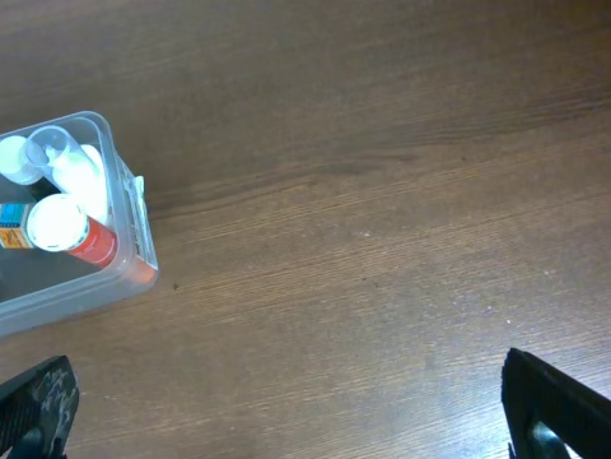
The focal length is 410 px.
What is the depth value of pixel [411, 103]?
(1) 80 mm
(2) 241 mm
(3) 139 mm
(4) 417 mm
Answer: 4
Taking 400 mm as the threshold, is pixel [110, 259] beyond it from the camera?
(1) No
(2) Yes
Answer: 1
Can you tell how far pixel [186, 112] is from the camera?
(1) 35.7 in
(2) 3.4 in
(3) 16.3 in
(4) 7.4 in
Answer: 3
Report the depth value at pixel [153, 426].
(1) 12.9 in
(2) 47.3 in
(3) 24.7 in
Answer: 1
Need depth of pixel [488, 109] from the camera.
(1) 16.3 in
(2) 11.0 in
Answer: 1
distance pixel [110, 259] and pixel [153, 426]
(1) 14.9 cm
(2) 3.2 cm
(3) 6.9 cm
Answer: 1
